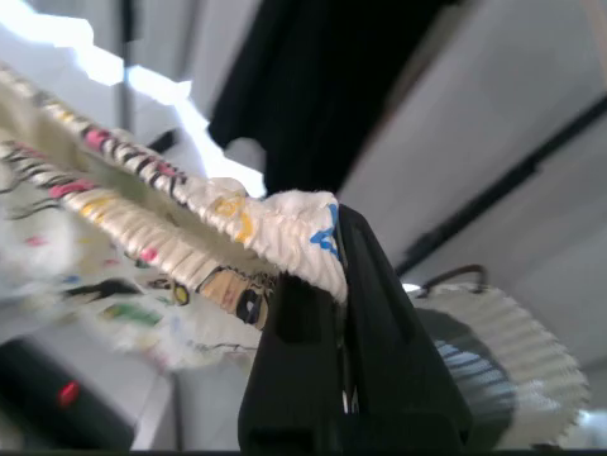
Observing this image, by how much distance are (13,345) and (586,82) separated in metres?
1.05

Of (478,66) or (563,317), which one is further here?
(563,317)

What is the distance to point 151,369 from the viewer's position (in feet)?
2.29

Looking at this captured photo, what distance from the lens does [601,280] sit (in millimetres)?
888

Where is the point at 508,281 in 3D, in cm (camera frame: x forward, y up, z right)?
(100.6, -13.2, 50.3)

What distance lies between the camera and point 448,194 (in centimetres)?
97.7

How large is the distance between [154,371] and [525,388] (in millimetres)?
733

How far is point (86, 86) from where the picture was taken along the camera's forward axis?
3.953 ft

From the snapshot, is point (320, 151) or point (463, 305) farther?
point (463, 305)

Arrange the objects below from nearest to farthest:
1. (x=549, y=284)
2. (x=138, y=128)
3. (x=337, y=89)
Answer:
(x=337, y=89)
(x=549, y=284)
(x=138, y=128)

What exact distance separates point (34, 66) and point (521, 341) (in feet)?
4.83

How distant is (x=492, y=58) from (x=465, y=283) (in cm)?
41.9

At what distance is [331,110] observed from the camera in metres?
0.57

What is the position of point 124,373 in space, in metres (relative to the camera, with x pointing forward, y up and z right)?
(0.679, -0.246, -0.304)

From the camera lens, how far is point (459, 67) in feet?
2.66

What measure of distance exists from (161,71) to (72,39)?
12.05 inches

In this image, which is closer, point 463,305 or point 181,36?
point 463,305

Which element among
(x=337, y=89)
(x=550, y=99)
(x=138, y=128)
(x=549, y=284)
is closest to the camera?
(x=337, y=89)

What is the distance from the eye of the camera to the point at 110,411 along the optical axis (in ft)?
2.12

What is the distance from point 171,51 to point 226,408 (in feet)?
3.33

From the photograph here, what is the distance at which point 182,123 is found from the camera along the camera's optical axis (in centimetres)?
125.7

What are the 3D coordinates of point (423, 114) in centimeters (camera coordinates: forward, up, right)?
(91.7, 25.3, 26.7)

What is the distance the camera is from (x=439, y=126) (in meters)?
0.91
